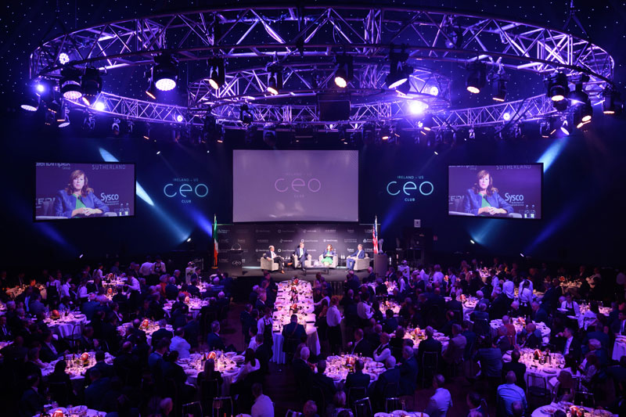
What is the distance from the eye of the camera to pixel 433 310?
11.5 meters

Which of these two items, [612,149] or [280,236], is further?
[280,236]

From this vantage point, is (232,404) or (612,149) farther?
(612,149)

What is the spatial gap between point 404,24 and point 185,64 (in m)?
9.25

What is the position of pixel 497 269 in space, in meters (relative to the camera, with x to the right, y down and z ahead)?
(6.14, 2.03, 15.62)

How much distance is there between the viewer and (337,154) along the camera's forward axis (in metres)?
20.2

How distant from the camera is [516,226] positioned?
17.1 metres

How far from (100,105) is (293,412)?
1165cm

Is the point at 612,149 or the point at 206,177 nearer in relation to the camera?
the point at 612,149

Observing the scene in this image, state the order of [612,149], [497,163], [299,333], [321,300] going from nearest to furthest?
1. [299,333]
2. [321,300]
3. [612,149]
4. [497,163]

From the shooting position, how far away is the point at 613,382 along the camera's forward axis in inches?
268

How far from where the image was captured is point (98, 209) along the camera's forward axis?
16281mm

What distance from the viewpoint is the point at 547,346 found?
28.2ft

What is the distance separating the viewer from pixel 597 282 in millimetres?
12766

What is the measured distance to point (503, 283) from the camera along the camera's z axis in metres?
12.8

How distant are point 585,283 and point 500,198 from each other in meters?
5.13

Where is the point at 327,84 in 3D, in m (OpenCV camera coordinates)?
(0.42, -3.55, 13.44)

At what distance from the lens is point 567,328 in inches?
334

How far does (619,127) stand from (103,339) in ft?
48.1

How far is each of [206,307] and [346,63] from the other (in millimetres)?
6914

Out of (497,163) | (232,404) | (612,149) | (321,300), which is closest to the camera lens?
(232,404)

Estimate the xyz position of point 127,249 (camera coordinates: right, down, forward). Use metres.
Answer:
(-6.89, 1.54, 17.38)

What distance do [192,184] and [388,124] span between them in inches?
325
